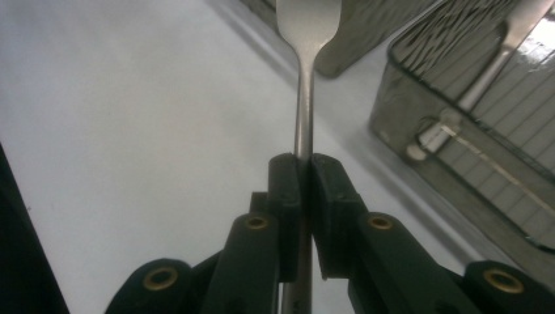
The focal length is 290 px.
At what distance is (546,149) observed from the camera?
0.606 ft

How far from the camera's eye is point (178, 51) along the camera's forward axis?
256mm

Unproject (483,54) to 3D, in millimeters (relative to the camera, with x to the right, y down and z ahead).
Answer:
(156, -78, 213)

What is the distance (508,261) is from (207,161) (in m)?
0.203

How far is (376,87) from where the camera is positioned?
0.715ft

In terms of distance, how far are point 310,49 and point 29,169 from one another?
0.260 meters

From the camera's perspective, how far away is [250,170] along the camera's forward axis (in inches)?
8.17

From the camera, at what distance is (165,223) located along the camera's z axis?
202 millimetres

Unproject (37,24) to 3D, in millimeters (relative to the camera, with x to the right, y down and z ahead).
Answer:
(-248, -138, 293)

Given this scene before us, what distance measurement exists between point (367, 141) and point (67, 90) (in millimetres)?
265

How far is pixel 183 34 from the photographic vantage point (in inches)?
10.33

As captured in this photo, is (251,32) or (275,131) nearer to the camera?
(275,131)

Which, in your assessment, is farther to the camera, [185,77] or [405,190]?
[185,77]

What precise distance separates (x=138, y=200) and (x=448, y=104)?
0.675ft

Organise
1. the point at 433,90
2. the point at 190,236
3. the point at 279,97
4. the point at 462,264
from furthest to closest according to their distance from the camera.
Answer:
the point at 279,97 → the point at 190,236 → the point at 462,264 → the point at 433,90

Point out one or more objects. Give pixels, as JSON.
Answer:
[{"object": "fork", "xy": [304, 79]}]

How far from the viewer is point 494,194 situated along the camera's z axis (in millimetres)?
179

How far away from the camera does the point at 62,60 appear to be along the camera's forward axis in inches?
10.65
